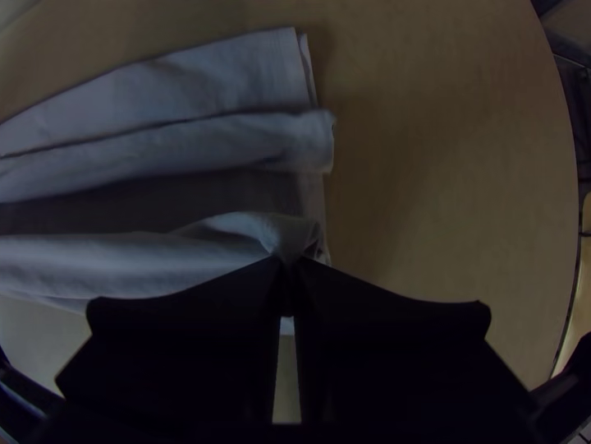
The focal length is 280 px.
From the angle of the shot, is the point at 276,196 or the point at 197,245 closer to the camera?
the point at 197,245

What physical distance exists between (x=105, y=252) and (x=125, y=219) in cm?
7.2

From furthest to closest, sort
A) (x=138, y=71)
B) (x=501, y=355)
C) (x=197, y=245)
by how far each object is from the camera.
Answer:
(x=501, y=355)
(x=138, y=71)
(x=197, y=245)

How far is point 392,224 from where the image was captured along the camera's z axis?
0.643ft

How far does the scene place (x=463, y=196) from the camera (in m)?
0.193

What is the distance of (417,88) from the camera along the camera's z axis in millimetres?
185

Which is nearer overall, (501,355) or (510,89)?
(510,89)

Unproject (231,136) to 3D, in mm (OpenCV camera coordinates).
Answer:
(-43, -57, 179)

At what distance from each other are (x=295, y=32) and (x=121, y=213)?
0.641ft

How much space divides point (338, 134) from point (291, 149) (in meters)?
0.037

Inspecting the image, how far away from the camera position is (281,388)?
0.211m

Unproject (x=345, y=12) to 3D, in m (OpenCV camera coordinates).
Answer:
(0.043, -0.167, 0.179)

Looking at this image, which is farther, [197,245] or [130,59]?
[130,59]

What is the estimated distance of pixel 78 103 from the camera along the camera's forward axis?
17.9 cm

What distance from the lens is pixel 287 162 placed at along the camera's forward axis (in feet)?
0.606

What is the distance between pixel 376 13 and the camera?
17.9 cm

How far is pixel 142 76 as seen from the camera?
177 mm

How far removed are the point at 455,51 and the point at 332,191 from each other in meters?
0.167

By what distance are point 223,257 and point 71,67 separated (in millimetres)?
263

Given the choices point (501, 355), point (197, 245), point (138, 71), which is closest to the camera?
point (197, 245)

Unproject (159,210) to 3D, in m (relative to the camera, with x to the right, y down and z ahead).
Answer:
(-0.101, -0.007, 0.194)

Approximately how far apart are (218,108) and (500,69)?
25.2 centimetres

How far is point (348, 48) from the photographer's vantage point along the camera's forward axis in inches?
7.19
